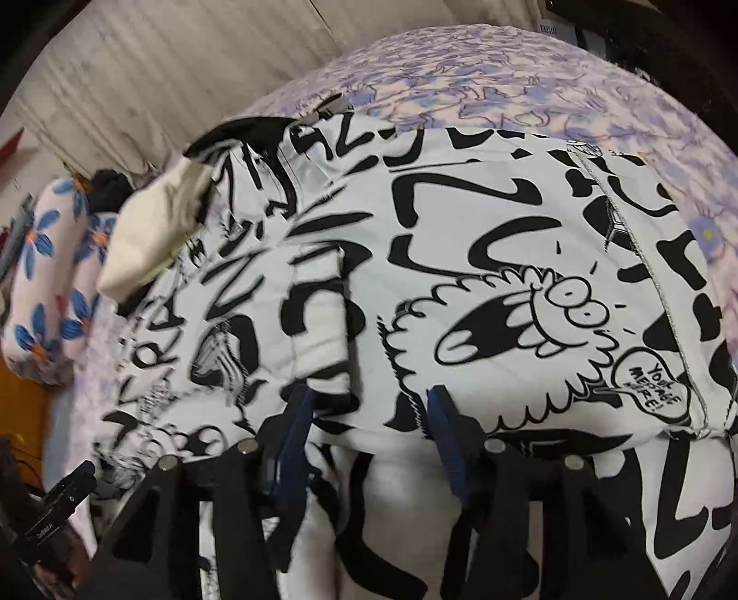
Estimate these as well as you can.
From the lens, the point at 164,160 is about 97 centimeters away.
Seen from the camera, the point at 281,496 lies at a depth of 7 centimeters.
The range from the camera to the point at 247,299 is 21 centimeters.
